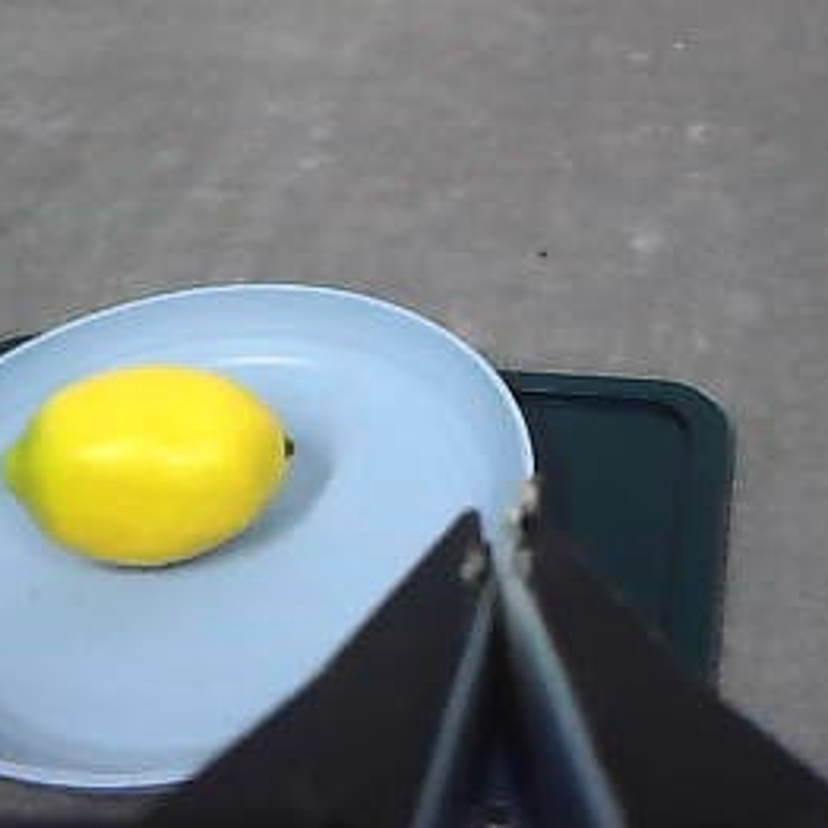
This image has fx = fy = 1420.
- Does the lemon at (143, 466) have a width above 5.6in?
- No.
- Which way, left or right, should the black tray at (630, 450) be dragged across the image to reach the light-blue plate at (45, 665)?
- Left.
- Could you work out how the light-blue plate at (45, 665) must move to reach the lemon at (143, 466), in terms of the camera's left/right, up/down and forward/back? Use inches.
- 1.1in to the right, 2.2in up and 0.1in back.
